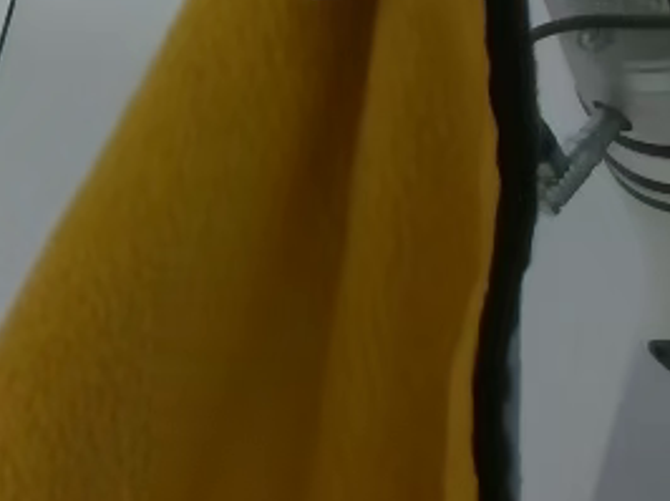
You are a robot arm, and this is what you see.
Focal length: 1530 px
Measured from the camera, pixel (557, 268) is 816 millimetres away.
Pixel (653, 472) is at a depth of 847 millimetres.
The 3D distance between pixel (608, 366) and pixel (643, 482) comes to 76 millimetres.
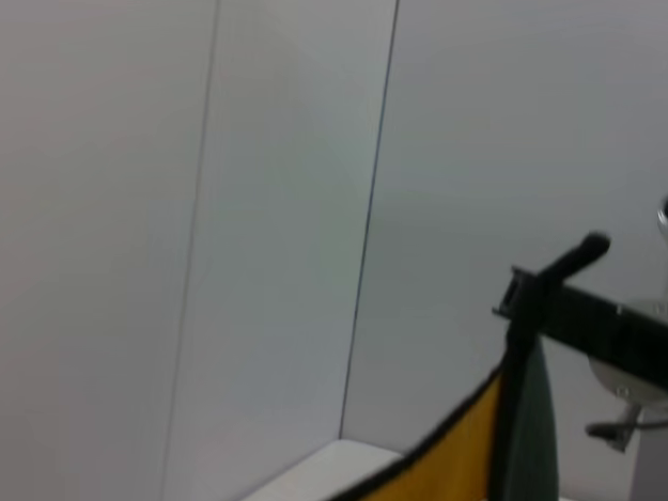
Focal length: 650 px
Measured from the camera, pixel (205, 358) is 616 millimetres away.
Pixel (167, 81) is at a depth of 517 millimetres.
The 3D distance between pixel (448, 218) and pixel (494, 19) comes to 266 millimetres.
